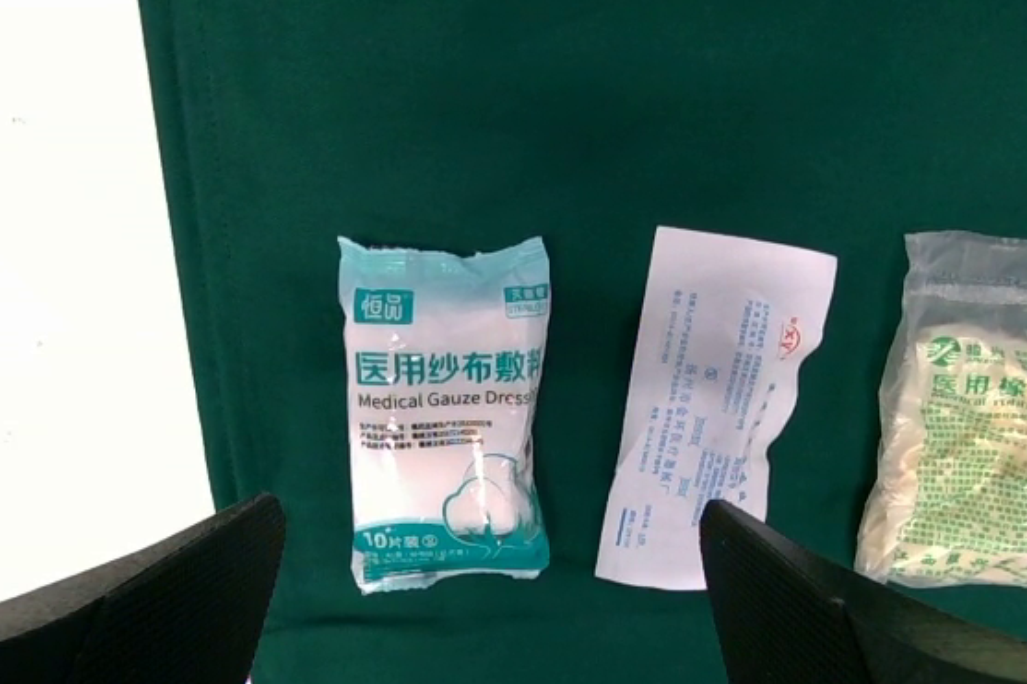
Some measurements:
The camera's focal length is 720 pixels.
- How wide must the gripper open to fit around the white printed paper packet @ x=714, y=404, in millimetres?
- 50 millimetres or so.
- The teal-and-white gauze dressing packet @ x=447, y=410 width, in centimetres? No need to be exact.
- Close to 5 centimetres.
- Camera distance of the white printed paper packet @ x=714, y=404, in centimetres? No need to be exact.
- 21 centimetres or so.
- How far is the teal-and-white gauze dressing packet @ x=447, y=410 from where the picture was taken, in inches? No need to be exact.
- Looks like 8 inches.
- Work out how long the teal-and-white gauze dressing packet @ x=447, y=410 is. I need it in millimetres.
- Somewhere around 97 millimetres.
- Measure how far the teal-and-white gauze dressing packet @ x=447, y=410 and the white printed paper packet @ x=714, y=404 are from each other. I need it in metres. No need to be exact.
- They're about 0.08 metres apart.
